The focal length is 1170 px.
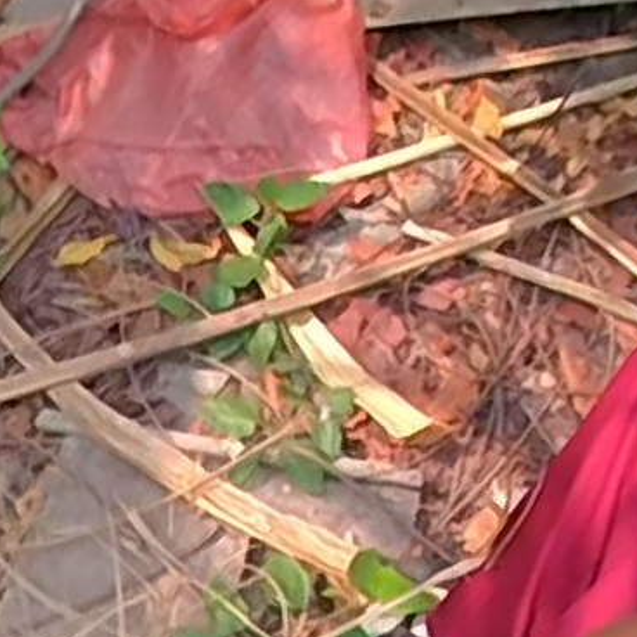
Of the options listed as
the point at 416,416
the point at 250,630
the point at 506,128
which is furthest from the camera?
the point at 506,128

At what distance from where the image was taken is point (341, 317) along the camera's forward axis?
106.6cm

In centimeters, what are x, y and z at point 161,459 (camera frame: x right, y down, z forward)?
(-12.6, 11.3, 94.1)

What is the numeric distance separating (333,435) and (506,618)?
1.041 feet

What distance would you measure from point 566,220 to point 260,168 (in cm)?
30.7

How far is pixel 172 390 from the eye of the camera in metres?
1.012

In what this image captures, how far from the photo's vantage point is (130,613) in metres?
0.848

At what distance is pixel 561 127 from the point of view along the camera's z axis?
124.6 centimetres

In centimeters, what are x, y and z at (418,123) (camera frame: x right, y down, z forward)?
(10.4, -20.4, 121.9)

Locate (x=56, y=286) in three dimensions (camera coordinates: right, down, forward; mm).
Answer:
(-243, -30, 1082)

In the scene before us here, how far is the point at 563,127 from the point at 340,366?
1.332ft

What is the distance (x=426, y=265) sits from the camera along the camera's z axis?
1106 mm

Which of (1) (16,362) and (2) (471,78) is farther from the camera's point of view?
(2) (471,78)

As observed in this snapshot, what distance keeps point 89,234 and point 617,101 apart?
590 millimetres

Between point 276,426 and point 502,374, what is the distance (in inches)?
8.48

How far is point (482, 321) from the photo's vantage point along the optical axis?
1.092 m

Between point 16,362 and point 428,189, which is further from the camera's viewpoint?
point 428,189

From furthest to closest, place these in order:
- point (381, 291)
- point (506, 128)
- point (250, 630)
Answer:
point (506, 128) → point (381, 291) → point (250, 630)

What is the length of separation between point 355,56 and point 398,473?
0.498 m

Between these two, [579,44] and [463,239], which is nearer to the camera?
[463,239]

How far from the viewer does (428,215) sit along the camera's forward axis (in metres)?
1.169

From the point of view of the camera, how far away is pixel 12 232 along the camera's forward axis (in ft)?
3.619

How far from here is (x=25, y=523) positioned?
36.10 inches
